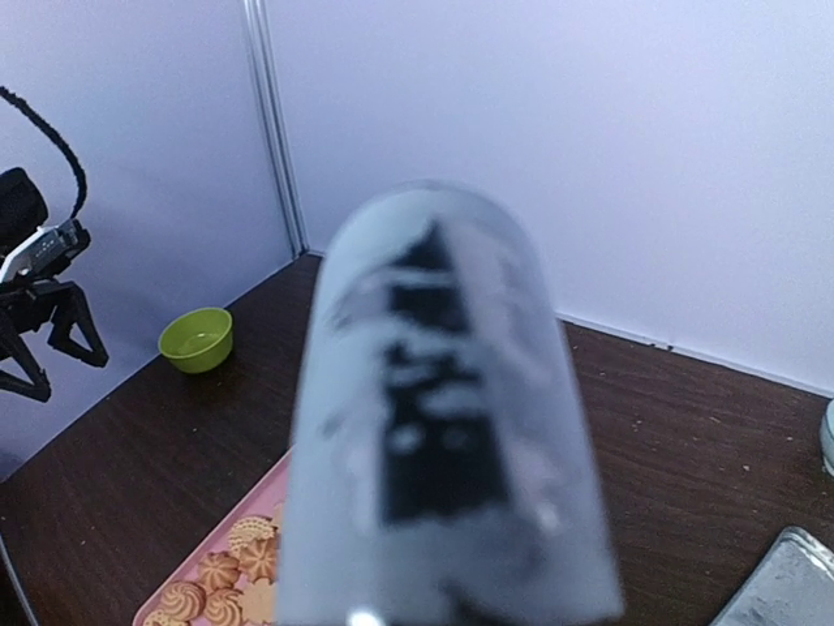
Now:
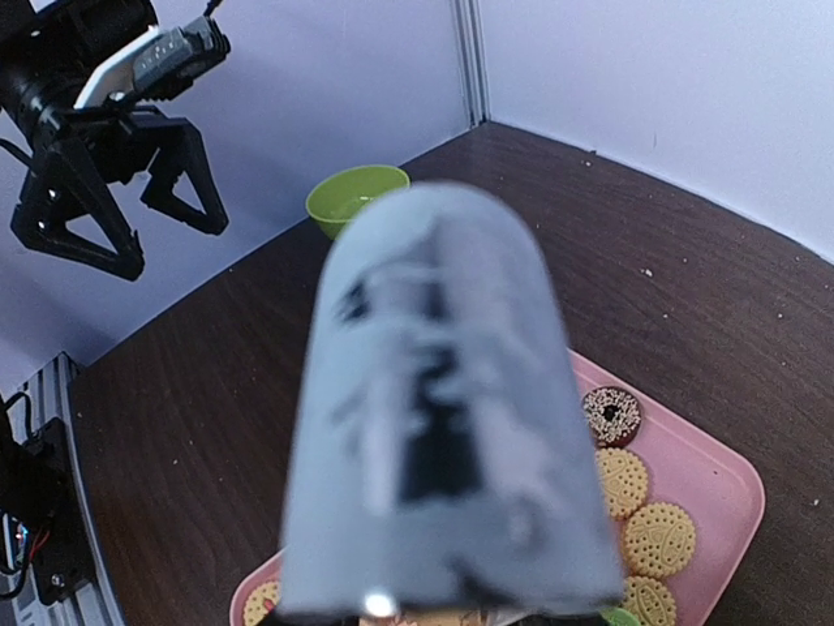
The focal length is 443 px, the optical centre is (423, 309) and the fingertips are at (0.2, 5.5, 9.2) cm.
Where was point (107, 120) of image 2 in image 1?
[18, 290]
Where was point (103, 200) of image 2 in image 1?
[19, 346]
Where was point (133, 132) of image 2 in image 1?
[36, 298]
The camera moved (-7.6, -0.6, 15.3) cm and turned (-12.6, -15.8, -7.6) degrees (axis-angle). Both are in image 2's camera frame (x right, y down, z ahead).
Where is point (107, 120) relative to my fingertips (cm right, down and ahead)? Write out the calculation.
In image 1: (18, 290)
Lens distortion: too large to triangulate
Depth by eye ≈ 19.6 cm
Right of the camera ≈ -18.4 cm
Down from the camera ≈ -11.0 cm
From the fingertips = (right, down, depth) - fingertips = (-18.4, -11.0, 19.6) - (0.2, 5.5, 9.2) = (-18.6, -16.5, 10.4) cm
Between the fingers? no
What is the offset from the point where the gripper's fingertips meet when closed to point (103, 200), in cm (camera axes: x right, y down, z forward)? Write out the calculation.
In image 1: (19, 346)
Lens distortion: too large to triangulate
Depth by eye ≈ 17.4 cm
Right of the camera ≈ -15.8 cm
Down from the camera ≈ -5.4 cm
From the fingertips = (right, down, depth) - fingertips = (-15.8, -5.4, 17.4) - (0.2, 5.5, 9.2) = (-16.0, -10.9, 8.2) cm
Between the fingers? no
